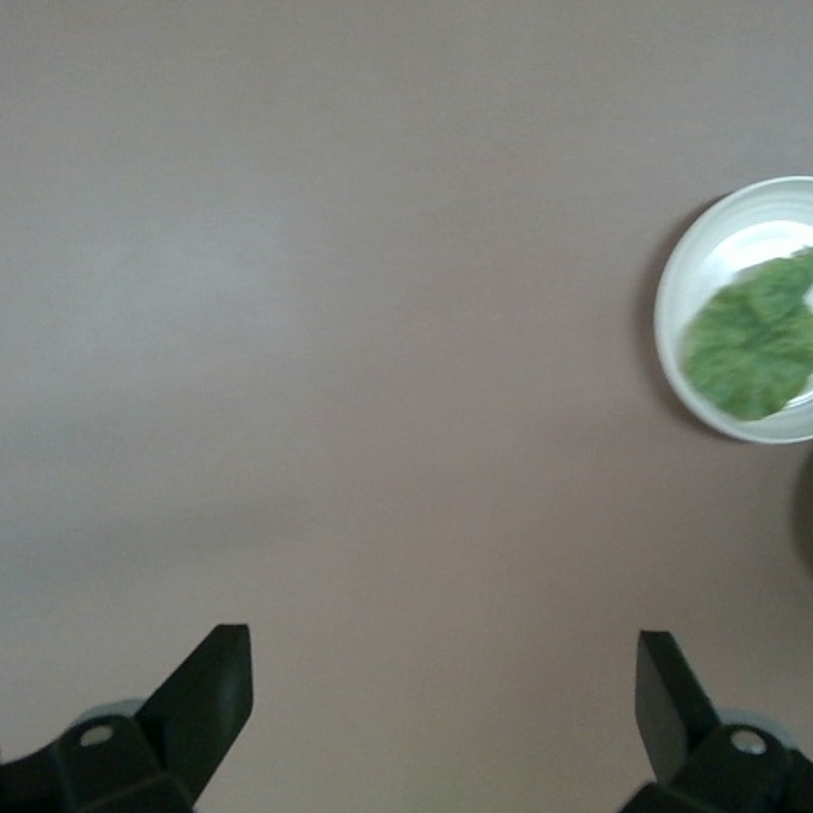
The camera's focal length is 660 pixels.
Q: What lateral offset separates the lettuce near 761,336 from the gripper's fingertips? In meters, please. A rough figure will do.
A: right 0.22
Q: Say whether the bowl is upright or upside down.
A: Upright.
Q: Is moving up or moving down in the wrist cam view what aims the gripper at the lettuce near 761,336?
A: up
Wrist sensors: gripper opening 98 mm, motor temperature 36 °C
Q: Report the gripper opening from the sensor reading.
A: The gripper opening is 98 mm.
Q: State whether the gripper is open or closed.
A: The gripper is open.
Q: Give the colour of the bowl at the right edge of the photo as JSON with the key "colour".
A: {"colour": "white"}
